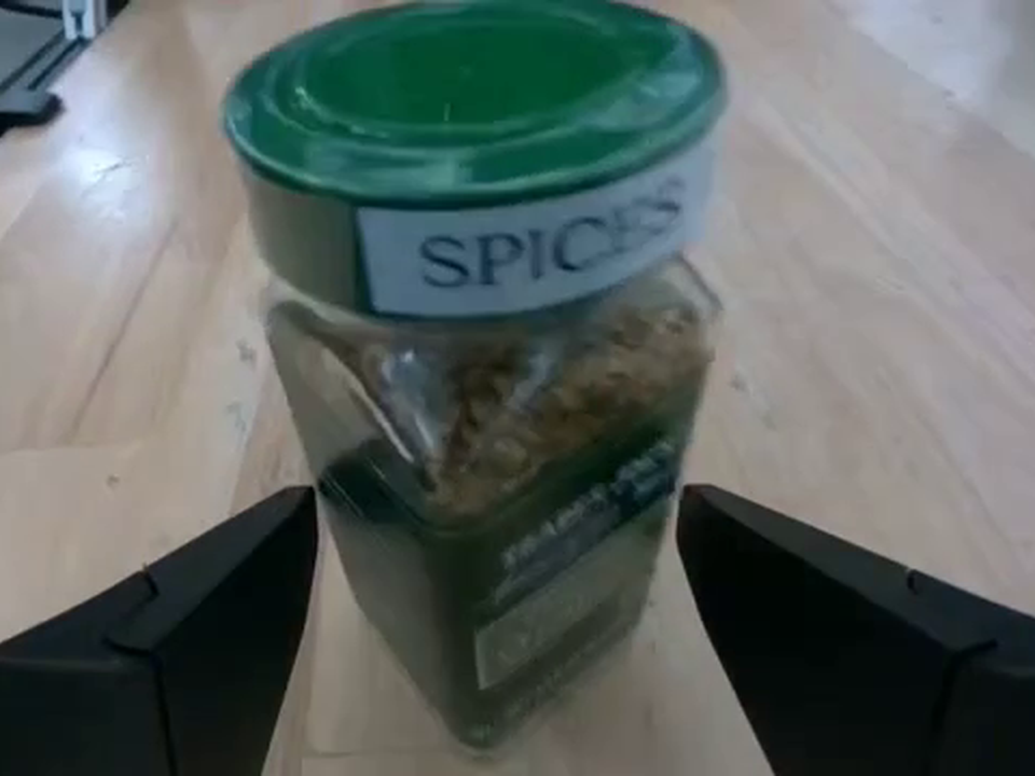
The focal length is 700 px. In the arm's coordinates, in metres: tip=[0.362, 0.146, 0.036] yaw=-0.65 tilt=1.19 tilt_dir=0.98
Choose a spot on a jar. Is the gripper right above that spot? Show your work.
Jar: pixel (477, 389)
Going straight down, the gripper lands at: (512, 635)
Offset right in the picture ≈ 0.001 m
Offset up in the picture ≈ -0.017 m (measured in the arm's xy plane; from this camera angle, the point appears above the landing spot)
Picture right, in the arm's axes = (cos(yaw), sin(yaw)) = (cos(-0.65), sin(-0.65)) = (0.796, -0.605)
Picture up, in the arm's axes = (-sin(yaw), cos(yaw)) = (0.605, 0.796)
Move = offset right * picture right + offset up * picture up = 0.001 * (0.796, -0.605) + (-0.017) * (0.605, 0.796) = (-0.009, -0.014) m
Target = tip + move = (0.362, 0.146) + (-0.009, -0.014) = (0.353, 0.132) m
Length of the move = sqrt((-0.009)^2 + (-0.014)^2) = 0.017 m
Lined up (within 0.02 m)? 0.017 < 0.02, so yes
